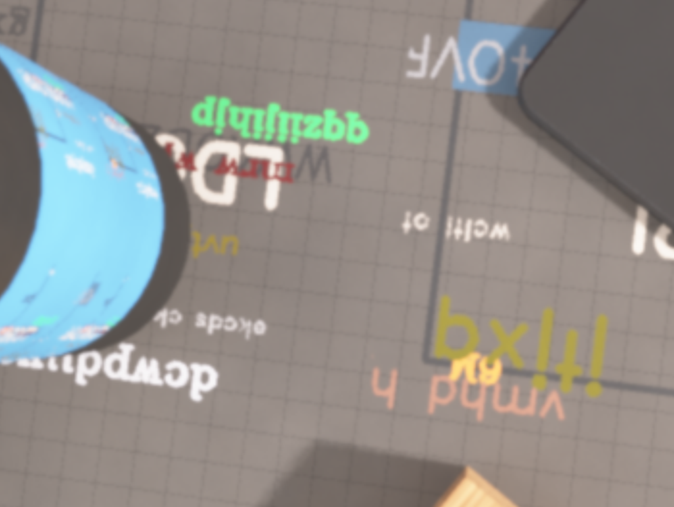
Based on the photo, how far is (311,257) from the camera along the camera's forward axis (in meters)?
0.443

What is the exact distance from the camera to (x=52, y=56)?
17.85 inches

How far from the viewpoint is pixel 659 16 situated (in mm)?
428

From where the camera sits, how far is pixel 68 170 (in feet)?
1.037

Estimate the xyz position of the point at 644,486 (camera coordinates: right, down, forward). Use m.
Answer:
(0.088, 0.066, 0.431)

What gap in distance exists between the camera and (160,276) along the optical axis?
420mm

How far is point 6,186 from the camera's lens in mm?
276

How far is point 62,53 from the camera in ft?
1.487

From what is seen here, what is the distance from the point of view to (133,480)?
445mm

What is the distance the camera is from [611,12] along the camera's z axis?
0.429m
